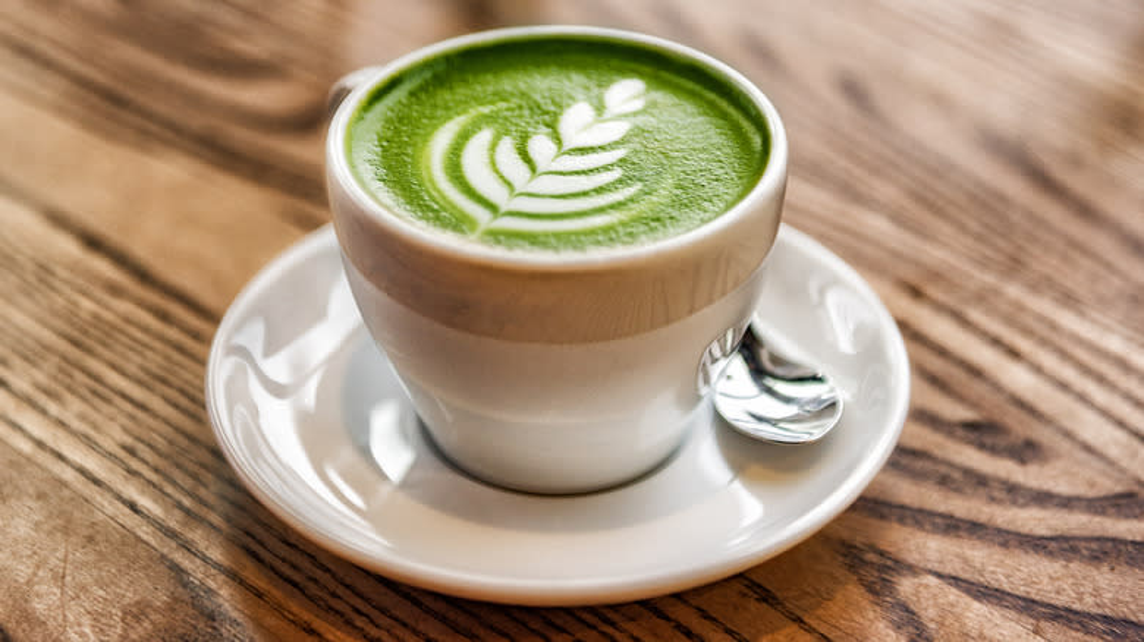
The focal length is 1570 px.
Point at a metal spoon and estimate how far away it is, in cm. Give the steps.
Pixel: (775, 396)
Edge pixels: (723, 370), (835, 424)
Span in the image = √((835 - 723)² + (424 - 370)²) = 124 px
True span ≈ 2.7 cm
Depth = focal length × true span / span in the image = 1570 × 2.7 / 124 = 34.2 cm
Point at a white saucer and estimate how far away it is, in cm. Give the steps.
Pixel: (506, 538)
Edge pixels: (219, 438), (882, 456)
Span in the image = √((882 - 219)² + (456 - 438)²) = 663 px
True span ≈ 13.6 cm
Depth = focal length × true span / span in the image = 1570 × 13.6 / 663 = 32.2 cm
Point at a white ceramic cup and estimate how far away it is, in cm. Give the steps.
Pixel: (555, 317)
Edge pixels: (352, 286), (735, 339)
Span in the image = √((735 - 352)² + (339 - 286)²) = 387 px
True span ≈ 7.4 cm
Depth = focal length × true span / span in the image = 1570 × 7.4 / 387 = 30.0 cm
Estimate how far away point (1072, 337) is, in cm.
37.7
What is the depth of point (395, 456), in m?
0.33
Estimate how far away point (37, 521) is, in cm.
31.7
